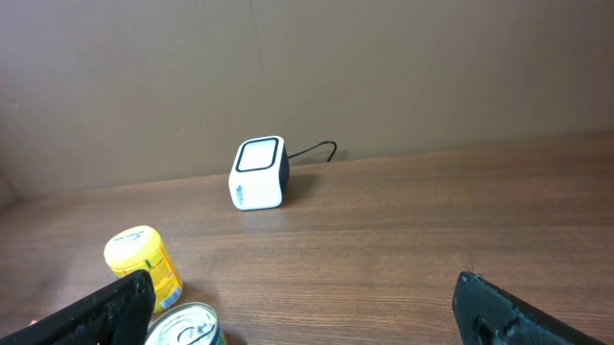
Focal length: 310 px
How far does the tin can @ (x=186, y=326) lie from the point of view of this shot? -> 294 millimeters
For alignment with the tin can @ (x=186, y=326), what lateral step should the arm take? -> 113 millimeters left
Is the white barcode scanner on the gripper's right or left side? -> Left
